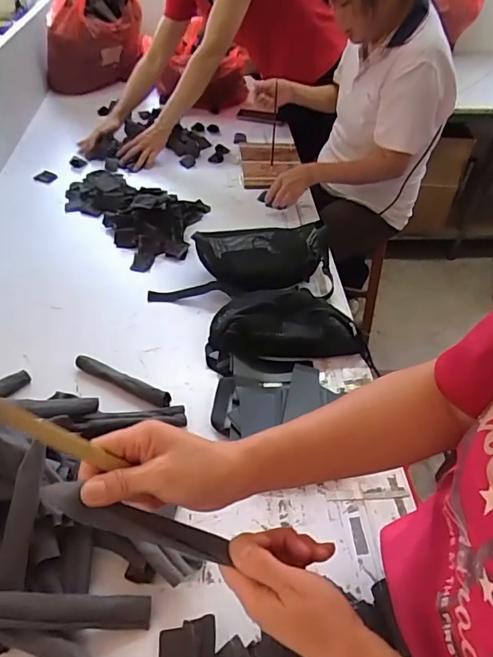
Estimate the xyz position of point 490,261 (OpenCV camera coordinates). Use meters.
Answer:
(1.229, -0.340, 2.386)

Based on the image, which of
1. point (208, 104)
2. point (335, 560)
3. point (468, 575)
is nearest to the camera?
point (468, 575)

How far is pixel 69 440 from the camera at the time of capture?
0.35m

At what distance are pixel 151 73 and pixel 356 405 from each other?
1.43 metres

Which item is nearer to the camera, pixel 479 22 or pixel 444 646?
pixel 444 646

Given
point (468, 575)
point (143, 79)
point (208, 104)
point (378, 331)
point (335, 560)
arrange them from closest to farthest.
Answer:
1. point (468, 575)
2. point (335, 560)
3. point (143, 79)
4. point (208, 104)
5. point (378, 331)

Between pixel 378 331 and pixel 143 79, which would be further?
pixel 378 331

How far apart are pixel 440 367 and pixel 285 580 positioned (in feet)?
0.73

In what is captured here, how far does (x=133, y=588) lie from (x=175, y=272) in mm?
646

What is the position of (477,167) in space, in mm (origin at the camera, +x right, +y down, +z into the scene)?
(1027, -712, 2100)

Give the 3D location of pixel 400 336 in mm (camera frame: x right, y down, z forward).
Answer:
(696, 38, 2134)

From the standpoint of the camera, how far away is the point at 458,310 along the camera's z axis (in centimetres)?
217.7

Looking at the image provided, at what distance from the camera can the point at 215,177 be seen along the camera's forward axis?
4.525 ft

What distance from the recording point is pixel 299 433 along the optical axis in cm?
40.4

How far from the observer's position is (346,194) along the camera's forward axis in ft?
4.46

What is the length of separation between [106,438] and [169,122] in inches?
48.99

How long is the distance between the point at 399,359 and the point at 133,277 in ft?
4.51

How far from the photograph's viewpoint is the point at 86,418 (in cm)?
73.3

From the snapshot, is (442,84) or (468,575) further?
(442,84)

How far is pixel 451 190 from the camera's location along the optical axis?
6.932ft

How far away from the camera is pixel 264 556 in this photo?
36.2cm

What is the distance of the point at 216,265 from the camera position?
3.372 feet

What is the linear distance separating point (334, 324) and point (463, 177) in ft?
5.32
